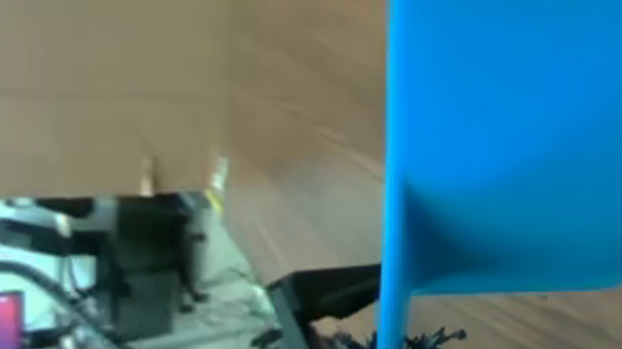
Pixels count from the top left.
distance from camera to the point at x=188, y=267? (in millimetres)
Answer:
approximately 4074 millimetres
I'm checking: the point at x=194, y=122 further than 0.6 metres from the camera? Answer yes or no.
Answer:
yes
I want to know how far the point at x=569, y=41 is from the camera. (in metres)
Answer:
approximately 0.084 metres
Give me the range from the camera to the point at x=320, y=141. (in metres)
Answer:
approximately 0.765 metres
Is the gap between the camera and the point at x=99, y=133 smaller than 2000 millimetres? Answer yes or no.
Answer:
yes
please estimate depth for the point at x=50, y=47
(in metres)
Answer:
approximately 0.917 metres
